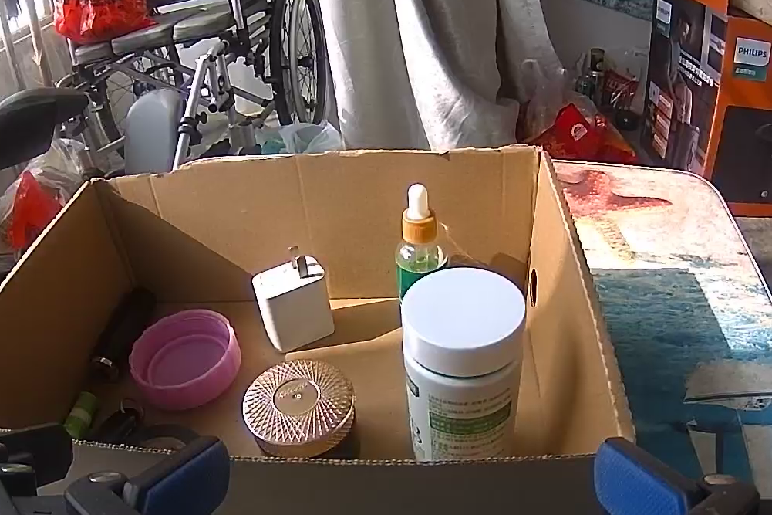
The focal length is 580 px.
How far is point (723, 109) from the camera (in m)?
1.16
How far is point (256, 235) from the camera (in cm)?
39.3
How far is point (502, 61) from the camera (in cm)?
142.2
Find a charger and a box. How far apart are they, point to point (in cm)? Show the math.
Charger: at (292, 293), depth: about 36.2 cm
Box: at (190, 234), depth: about 39.5 cm
Difference in the image plane: about 9.5 cm
Depth difference = 39.5 - 36.2 = 3.3 cm
Distance = sqrt(difference in the image plane^2 + depth difference^2) = sqrt(9.5^2 + 3.3^2) = 10.1 cm
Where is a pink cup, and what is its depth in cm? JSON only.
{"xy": [185, 360], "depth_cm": 37.0}
